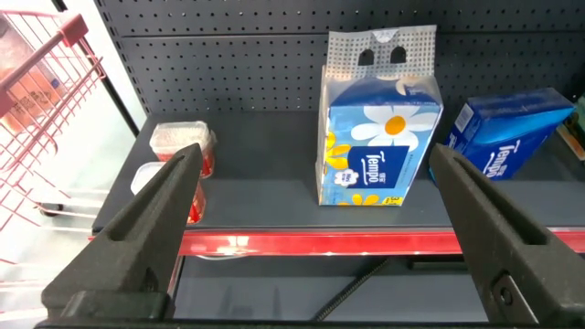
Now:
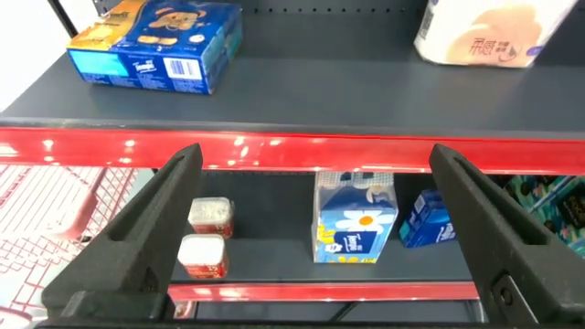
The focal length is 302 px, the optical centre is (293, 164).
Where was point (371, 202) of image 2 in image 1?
[403, 95]
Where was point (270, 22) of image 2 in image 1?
out of view
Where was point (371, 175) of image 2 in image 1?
[402, 58]
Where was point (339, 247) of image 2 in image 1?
[354, 176]
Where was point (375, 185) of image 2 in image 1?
[407, 74]
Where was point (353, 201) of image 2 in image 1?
[377, 94]
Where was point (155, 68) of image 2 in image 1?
out of view
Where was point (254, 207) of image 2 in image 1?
[242, 145]
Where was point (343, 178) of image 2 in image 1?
[362, 63]
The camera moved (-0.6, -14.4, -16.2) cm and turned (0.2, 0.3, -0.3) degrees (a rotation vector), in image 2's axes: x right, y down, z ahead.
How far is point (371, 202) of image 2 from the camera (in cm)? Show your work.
Same point in image 1: (403, 95)
Lens distortion: small
Corrected for the turn = (403, 95) rotated by (-0.2, -0.3, 0.3) degrees = (401, 97)
Disparity in y = 97 - 202 = -105 px
Pixels from centre = 97 - 164 = -67 px
Depth = (focal length · move down - pixels from centre · move ahead) / disparity = (302 · (-14.4) - (-67) · (-16.2)) / (-105) = (-4348.8 - 1085.4) / (-105) = -5434.2 / (-105) = 51.8 cm
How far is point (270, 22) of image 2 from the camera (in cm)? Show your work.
Same point in image 1: out of view, so can't triangulate
Depth ≈ 49.2 cm
